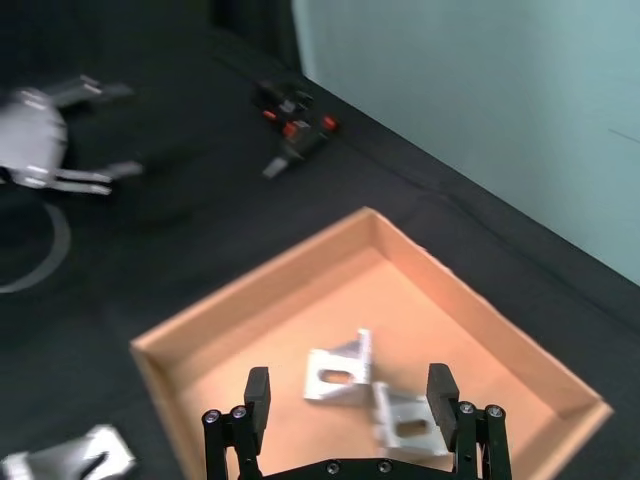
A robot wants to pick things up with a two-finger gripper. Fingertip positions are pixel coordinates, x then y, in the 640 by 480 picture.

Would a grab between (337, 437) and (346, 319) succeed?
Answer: Yes

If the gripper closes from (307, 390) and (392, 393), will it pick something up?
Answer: No

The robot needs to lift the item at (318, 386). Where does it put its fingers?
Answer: [[334, 430], [356, 323]]

